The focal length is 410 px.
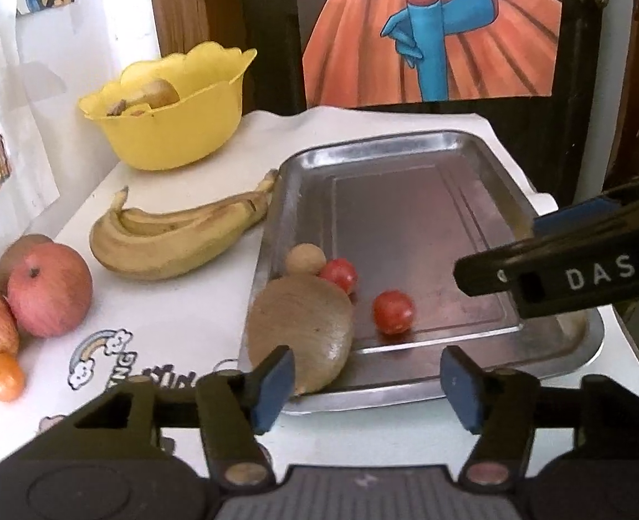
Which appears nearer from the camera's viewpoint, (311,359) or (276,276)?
(311,359)

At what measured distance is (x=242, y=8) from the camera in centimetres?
65.7

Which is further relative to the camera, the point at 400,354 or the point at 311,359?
the point at 400,354

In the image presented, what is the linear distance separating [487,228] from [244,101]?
0.560 m

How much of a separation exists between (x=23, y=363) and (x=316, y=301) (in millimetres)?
237

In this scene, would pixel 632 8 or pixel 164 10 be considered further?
pixel 632 8

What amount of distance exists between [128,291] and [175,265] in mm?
52

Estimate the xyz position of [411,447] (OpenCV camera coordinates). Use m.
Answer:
(0.042, 0.091, 0.180)

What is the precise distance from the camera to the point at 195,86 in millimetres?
514

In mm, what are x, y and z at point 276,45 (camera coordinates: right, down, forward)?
(-93, -413, 718)

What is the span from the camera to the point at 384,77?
0.784 meters

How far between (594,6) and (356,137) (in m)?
0.799

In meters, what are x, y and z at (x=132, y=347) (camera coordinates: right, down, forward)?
(-0.127, 0.058, 0.252)

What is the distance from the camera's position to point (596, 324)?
7.59 inches

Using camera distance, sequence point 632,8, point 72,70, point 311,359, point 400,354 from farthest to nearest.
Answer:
point 632,8
point 72,70
point 400,354
point 311,359

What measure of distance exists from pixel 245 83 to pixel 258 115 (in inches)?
7.97

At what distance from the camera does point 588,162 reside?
3.070 ft

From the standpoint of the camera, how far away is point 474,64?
77.6 cm

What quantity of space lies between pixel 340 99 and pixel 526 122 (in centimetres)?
47.0

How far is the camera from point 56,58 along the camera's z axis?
1.209 feet

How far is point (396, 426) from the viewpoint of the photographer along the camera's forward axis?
0.190 meters

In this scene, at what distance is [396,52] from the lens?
29.57 inches

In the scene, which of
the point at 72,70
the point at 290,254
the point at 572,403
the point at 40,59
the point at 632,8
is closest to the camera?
the point at 572,403
